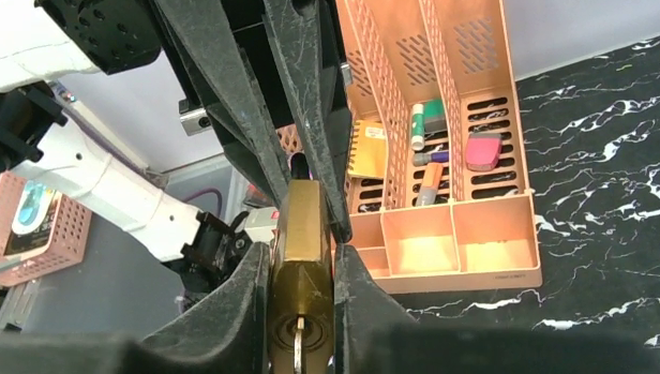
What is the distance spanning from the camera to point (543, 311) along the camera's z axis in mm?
490

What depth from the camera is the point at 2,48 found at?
32.6 cm

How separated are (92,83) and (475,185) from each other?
62.7 cm

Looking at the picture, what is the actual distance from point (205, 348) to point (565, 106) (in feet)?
2.245

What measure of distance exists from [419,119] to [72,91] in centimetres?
57.4

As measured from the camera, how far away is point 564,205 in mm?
553

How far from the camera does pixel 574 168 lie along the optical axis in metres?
0.578

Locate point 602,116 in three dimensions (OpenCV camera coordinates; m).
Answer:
(0.359, -0.093, 0.608)

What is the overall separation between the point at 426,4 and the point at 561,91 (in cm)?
25.8

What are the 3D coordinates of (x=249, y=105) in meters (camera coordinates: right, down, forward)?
(-0.027, -0.027, 0.154)

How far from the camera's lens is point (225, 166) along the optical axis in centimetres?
86.7

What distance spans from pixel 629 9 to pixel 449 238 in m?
0.448

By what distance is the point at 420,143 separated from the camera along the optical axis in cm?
68.5

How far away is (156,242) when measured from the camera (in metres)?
0.536

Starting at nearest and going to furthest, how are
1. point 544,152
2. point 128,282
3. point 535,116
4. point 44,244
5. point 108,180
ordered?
point 108,180, point 544,152, point 535,116, point 128,282, point 44,244

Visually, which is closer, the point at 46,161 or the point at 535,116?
the point at 46,161

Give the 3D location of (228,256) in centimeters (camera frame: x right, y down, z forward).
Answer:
(-12.9, 8.9, 58.9)

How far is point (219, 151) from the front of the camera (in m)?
0.892

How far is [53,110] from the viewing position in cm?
44.3

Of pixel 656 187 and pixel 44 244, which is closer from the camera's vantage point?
pixel 656 187

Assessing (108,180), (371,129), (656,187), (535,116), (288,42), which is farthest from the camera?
(371,129)

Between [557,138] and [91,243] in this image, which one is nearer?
[557,138]

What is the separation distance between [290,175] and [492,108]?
593 millimetres
